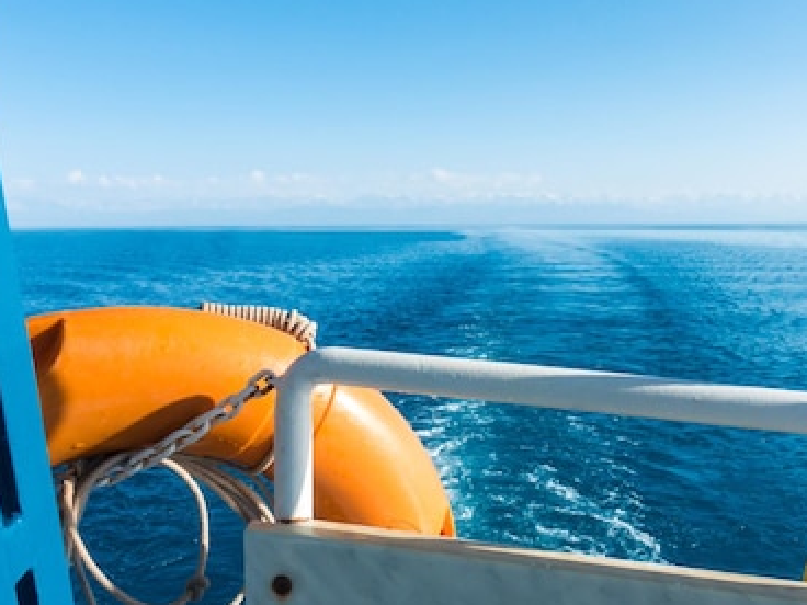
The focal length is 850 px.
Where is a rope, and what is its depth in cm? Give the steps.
Pixel: (270, 318)
Endpoints: (202, 303), (316, 332)
Apparent size = sqrt((316 - 202)**2 + (332 - 303)**2) = 118 px
Actual size ~ 13.1 cm
Depth = focal length * actual size / apparent size = 850 * 13.1 / 118 = 94.4 cm
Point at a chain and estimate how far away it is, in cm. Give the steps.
Pixel: (191, 430)
Endpoints: (101, 485), (275, 378)
Apparent size = sqrt((275 - 101)**2 + (485 - 378)**2) = 204 px
Actual size ~ 18.5 cm
Depth = focal length * actual size / apparent size = 850 * 18.5 / 204 = 77.1 cm
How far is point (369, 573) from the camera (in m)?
0.622
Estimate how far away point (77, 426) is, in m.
0.803
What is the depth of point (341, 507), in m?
0.897
